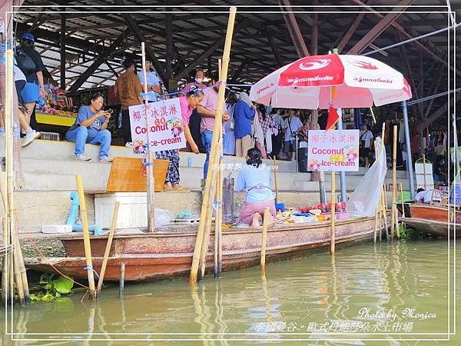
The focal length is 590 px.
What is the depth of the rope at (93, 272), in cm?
493.8
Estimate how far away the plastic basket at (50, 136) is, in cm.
977.3
